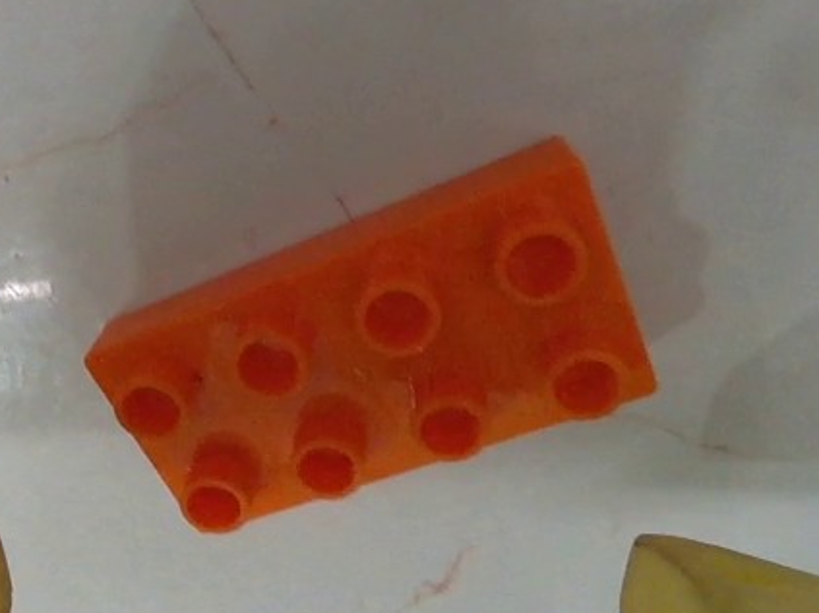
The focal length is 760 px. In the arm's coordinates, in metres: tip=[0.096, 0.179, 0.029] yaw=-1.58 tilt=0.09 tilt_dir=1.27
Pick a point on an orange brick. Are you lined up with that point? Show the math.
Orange brick: at (452, 323)
Where the gripper would land: (324, 524)
Gap right in the picture ≈ 0.014 m
Gap up in the picture ≈ 0.031 m
Picture right, in the arm's axes = (cos(yaw), sin(yaw)) = (cos(-1.58), sin(-1.58)) = (-0.009, -1.000)
Picture up, in the arm's axes = (-sin(yaw), cos(yaw)) = (1.000, -0.009)
Move = gap right × picture right + gap up × picture up = 0.014 × (-0.009, -1.000) + 0.031 × (1.000, -0.009) = (0.031, -0.014) m
Goal = tip + move = (0.096, 0.179) + (0.031, -0.014) = (0.127, 0.165) m
Length of the move = √(0.031² + (-0.014)²) = 0.034 m
Lined up (within 0.02 m)? 0.034 ≥ 0.02, so no
